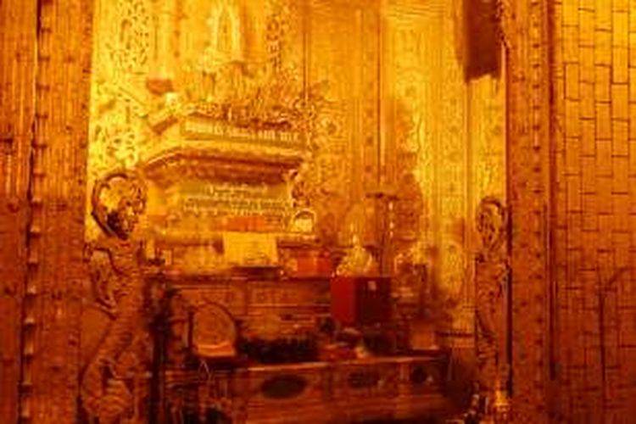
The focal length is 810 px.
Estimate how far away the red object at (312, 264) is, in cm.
786.7
